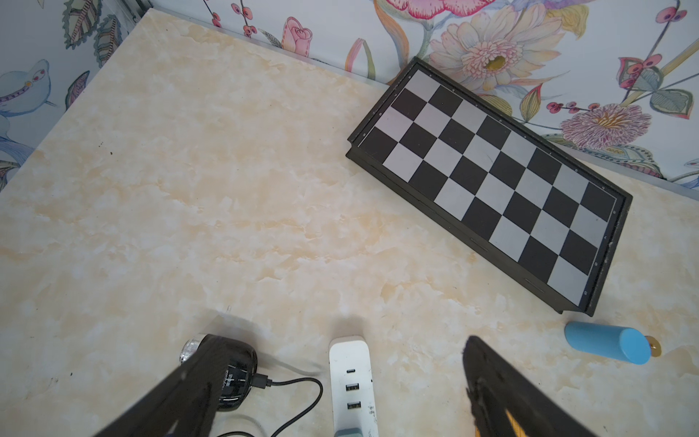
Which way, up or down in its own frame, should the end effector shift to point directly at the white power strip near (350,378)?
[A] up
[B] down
[B] down
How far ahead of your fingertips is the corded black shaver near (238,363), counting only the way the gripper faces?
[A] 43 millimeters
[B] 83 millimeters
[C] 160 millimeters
[B] 83 millimeters
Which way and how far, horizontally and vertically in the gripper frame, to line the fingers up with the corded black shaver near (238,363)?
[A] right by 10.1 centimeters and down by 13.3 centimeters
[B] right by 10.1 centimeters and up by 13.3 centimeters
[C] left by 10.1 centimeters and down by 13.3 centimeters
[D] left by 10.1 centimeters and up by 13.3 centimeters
[C] left by 10.1 centimeters and down by 13.3 centimeters
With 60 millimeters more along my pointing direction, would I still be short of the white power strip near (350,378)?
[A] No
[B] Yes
[B] Yes
